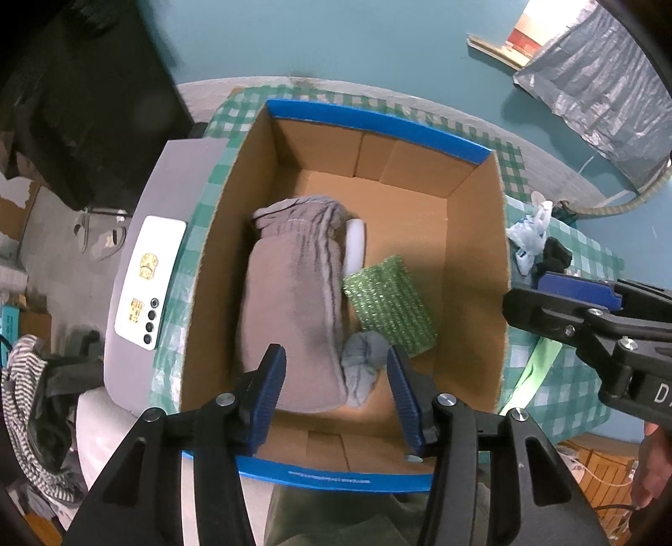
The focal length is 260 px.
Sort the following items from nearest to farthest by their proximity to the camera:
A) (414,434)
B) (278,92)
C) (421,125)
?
(414,434), (421,125), (278,92)

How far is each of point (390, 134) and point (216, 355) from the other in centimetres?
25.3

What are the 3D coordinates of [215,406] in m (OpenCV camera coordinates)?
(-0.039, 0.041, 0.072)

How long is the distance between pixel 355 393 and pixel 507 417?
164 millimetres

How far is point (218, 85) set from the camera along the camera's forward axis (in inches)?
27.33

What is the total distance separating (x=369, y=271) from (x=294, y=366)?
0.117m

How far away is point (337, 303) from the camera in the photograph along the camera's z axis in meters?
0.232

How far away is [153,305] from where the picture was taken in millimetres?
246

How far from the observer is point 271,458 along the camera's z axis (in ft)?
0.536

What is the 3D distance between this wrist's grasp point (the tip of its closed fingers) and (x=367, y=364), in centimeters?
10.0

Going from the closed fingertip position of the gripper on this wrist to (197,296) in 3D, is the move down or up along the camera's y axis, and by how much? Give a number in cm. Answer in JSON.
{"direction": "up", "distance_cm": 2.5}

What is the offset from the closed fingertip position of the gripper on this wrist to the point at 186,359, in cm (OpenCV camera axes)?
(-9.9, 1.7, 1.7)

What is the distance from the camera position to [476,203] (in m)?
0.225

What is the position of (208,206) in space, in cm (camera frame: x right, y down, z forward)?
(-15.3, -9.3, 27.7)

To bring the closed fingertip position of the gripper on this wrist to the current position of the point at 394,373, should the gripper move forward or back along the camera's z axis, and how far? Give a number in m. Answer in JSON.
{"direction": "back", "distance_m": 0.028}

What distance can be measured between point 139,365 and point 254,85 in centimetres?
95.1

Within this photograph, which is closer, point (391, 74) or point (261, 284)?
point (261, 284)

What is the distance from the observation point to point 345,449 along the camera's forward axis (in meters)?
0.203

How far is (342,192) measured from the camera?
0.290 meters

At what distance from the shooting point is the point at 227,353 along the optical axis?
220 millimetres

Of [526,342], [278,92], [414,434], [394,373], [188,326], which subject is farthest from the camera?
[278,92]

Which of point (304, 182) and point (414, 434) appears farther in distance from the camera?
point (304, 182)

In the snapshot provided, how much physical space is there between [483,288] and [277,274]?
17.7cm

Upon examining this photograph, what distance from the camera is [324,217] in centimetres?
22.0

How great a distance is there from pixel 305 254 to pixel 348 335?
9.8 cm

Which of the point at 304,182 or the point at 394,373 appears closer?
the point at 394,373

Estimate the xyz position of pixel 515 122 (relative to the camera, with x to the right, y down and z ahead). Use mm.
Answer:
(665, -589, 633)
